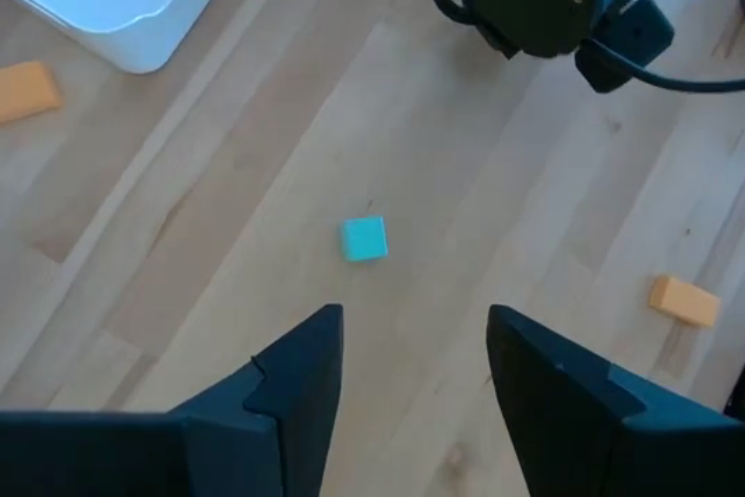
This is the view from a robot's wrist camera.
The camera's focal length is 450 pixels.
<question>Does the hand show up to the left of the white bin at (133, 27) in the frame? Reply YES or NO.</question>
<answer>NO</answer>
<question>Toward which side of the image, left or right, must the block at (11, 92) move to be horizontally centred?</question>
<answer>right</answer>
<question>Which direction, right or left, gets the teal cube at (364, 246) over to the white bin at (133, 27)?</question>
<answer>left</answer>
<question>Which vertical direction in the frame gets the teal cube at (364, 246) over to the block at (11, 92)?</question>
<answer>up</answer>
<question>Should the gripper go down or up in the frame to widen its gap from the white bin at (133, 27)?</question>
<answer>down</answer>
